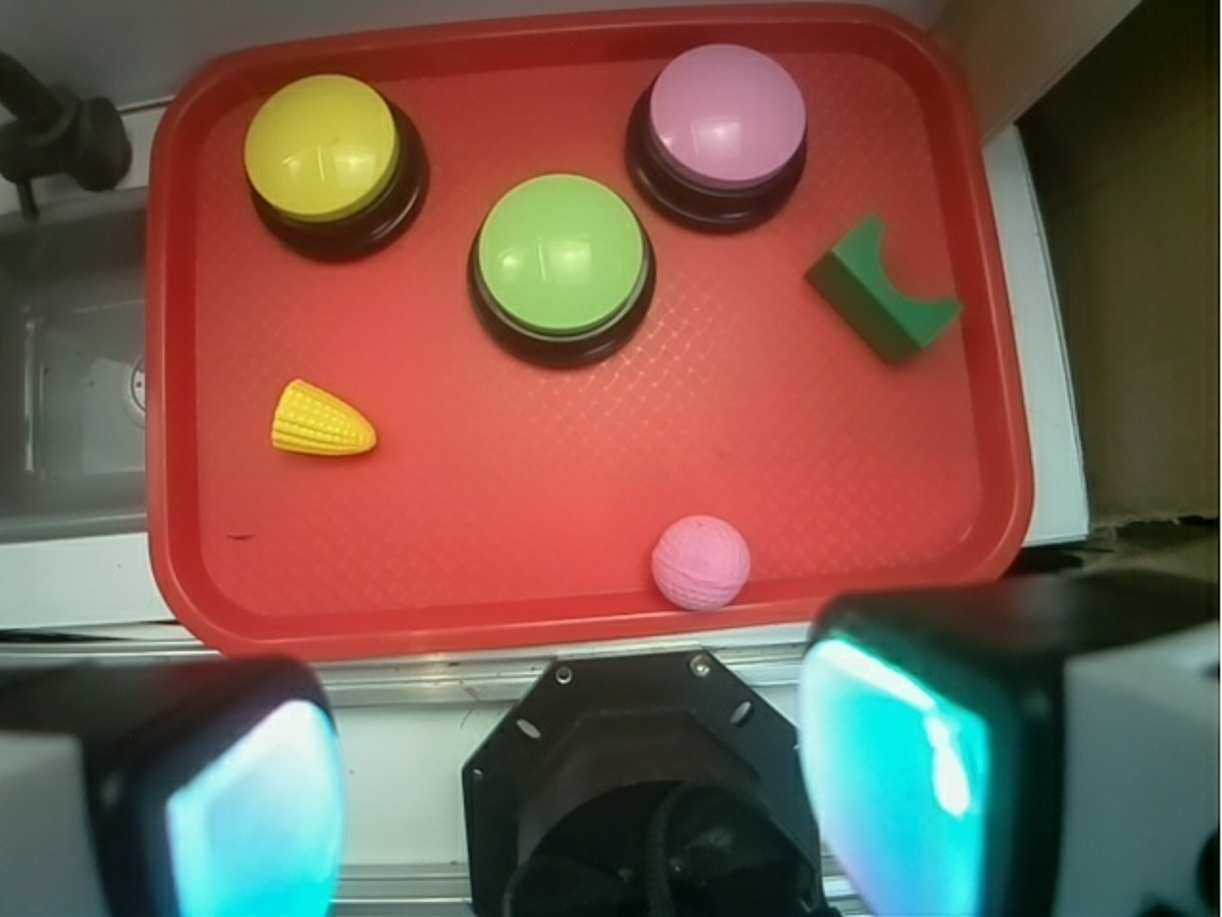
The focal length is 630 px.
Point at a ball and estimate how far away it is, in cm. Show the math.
Position in the image: (699, 562)
Edge pixels: (652, 562), (751, 562)
Span in pixels = 751 - 652 = 99 px
Real span ≈ 4.6 cm
Distance from the camera = focal length · real span / span in pixels = 630 · 4.6 / 99 = 29.3 cm
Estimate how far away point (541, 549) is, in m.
0.307
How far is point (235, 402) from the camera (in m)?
0.313
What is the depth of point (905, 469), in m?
0.315
